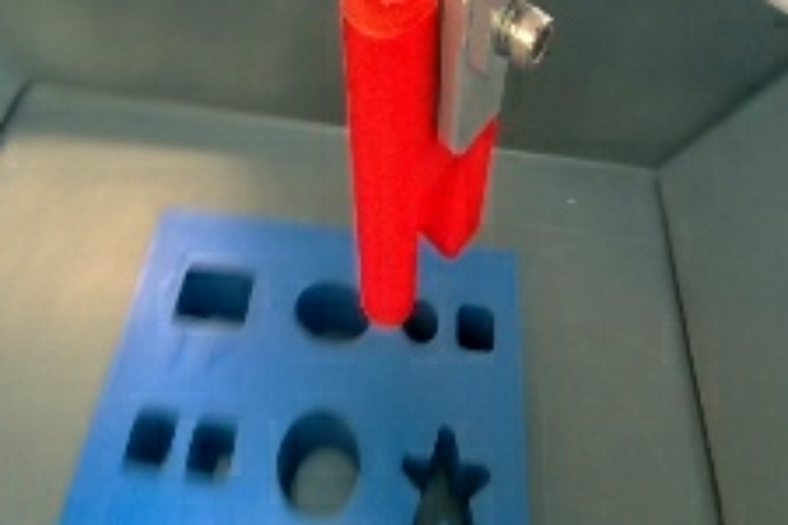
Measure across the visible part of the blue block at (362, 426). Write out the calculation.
True span ≈ 22.7 cm
Endpoints: (92, 426), (523, 426)
Span in the image = 523 - 92 = 431 px
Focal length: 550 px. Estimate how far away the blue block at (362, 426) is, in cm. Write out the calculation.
Distance = focal length · true span / span in the image = 550 · 22.7 / 431 = 29.0 cm
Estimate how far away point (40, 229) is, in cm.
39.6
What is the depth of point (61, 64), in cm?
44.9
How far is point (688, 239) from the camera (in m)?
0.40
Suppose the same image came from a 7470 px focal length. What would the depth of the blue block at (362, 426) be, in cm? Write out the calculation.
Distance = focal length · true span / span in the image = 7470 · 22.7 / 431 = 393.4 cm
